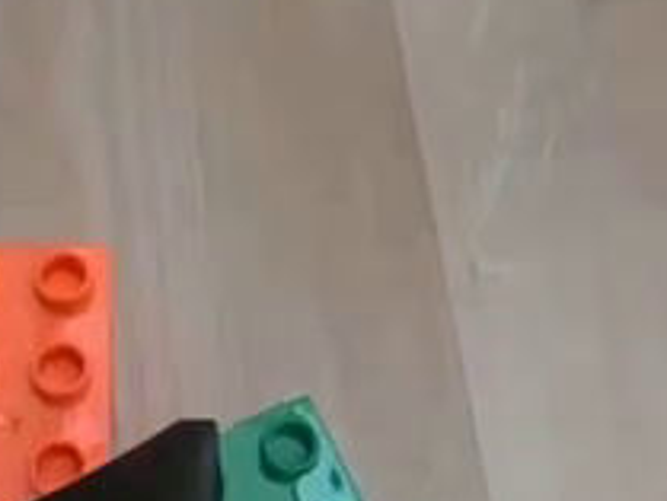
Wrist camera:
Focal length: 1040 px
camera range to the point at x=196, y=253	20.4 centimetres
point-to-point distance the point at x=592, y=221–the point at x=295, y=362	7.4 centimetres
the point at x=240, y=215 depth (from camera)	20.9 centimetres
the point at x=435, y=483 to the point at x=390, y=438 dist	1.2 centimetres
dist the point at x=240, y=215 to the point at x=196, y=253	1.3 centimetres
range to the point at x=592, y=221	22.4 centimetres
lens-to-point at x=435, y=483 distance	19.1 centimetres
